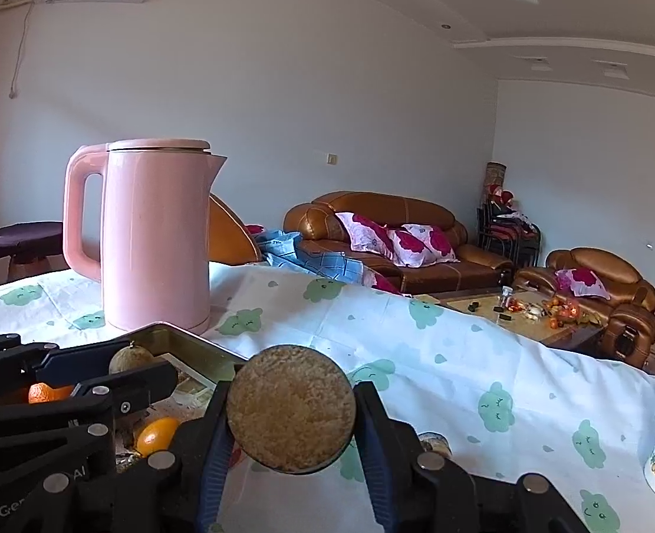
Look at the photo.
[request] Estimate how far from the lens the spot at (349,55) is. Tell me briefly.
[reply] Somewhere near 2.85 metres.
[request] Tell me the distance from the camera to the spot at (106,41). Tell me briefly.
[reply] 1.75 metres.
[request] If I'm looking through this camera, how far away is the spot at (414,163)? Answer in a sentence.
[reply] It's roughly 3.56 metres from the lens.
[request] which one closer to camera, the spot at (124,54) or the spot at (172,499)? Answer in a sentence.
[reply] The closer one is the spot at (172,499).
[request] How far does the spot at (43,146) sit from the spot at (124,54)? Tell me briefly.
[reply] Roughly 0.82 metres in a straight line.
